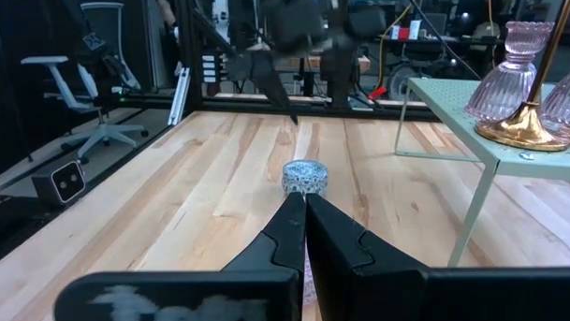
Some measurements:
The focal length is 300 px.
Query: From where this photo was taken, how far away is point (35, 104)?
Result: around 7.0 ft
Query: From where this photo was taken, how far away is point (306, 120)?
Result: around 2.3 ft
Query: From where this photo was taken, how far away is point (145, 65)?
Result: around 9.8 ft
